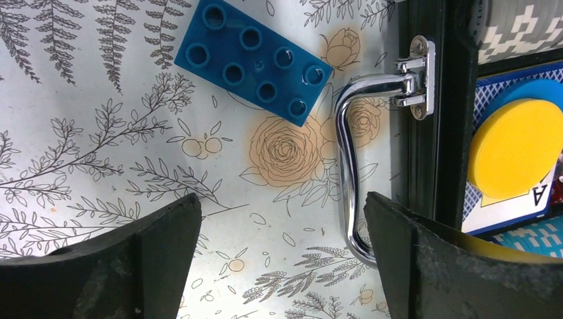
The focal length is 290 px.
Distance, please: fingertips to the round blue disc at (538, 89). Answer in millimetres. 131 mm
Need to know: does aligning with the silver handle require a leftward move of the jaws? No
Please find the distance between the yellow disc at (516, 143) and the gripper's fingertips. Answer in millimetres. 113 mm
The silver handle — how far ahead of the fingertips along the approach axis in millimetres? 20 mm
